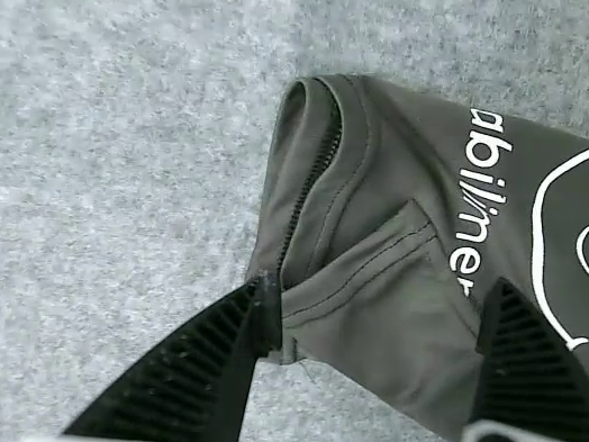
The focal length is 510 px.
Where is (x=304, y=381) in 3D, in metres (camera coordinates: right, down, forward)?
(0.004, 0.073, 0.235)

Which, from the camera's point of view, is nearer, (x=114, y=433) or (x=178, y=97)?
(x=114, y=433)

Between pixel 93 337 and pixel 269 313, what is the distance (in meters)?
0.143

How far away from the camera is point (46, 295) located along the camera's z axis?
0.229m

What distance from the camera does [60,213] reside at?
0.219 meters

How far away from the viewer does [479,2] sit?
20.3cm

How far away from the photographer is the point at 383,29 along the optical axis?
0.206 m

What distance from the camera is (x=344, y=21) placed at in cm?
20.3

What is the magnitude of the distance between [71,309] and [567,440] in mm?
208

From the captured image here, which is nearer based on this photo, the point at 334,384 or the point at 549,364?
the point at 549,364

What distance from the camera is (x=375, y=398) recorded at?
23.4 cm

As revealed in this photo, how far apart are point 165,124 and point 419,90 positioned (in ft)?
0.350

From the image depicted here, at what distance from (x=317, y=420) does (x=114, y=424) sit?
17.1cm

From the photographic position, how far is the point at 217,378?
9.7 cm

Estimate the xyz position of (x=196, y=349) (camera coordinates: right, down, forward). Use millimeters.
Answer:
(-19, 25, 102)

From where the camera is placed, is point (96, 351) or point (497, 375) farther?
point (96, 351)

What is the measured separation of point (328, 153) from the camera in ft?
0.565

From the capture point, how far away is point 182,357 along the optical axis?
0.100 metres

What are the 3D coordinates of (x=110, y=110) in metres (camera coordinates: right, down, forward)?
(-0.075, -0.045, 0.209)

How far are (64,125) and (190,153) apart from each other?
2.08 inches

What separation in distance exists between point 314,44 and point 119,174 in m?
0.097
